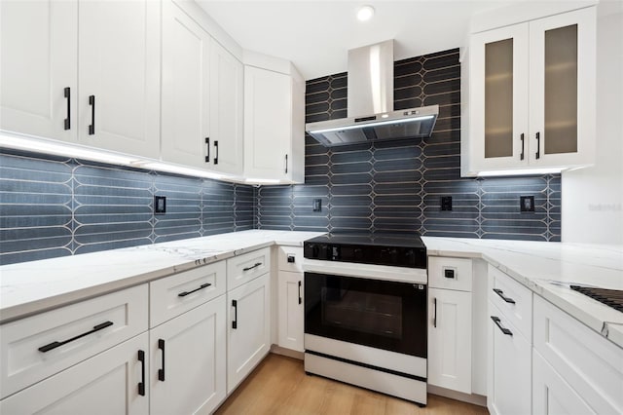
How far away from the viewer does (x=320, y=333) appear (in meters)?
1.65

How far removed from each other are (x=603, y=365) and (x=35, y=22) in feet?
6.36

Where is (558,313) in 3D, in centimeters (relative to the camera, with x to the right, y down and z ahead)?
(75, 32, 73)

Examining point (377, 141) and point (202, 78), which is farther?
point (377, 141)

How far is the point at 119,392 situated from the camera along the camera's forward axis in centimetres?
85

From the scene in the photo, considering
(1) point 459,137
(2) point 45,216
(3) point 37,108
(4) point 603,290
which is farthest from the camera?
(1) point 459,137

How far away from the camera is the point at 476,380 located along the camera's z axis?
1418 mm

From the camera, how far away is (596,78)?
4.85ft

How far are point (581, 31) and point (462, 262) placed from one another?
4.91 feet

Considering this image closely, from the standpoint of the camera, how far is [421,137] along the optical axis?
201 centimetres

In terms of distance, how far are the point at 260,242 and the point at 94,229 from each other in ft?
2.94

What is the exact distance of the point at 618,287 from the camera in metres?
0.75

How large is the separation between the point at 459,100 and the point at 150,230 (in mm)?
2460

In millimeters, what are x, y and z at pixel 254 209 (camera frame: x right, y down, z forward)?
(-606, 26, 2568)

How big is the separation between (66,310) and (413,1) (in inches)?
85.9

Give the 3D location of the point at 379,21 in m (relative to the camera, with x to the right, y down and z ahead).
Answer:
(0.46, -1.25, 1.63)

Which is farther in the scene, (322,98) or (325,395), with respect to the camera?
(322,98)

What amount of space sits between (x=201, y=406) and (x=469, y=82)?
248 cm

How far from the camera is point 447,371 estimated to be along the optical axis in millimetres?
1449

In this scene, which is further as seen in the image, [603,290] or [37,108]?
[37,108]

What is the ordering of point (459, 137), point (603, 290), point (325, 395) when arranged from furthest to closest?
point (459, 137) > point (325, 395) > point (603, 290)

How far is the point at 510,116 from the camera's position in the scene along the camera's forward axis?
154 centimetres

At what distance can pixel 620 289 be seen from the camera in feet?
2.39
